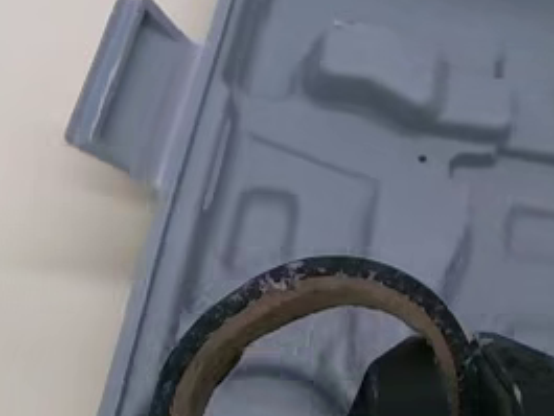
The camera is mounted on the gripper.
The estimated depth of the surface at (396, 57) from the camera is 19 centimeters.
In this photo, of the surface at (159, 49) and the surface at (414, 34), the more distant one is the surface at (414, 34).
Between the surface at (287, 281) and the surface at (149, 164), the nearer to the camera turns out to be the surface at (287, 281).
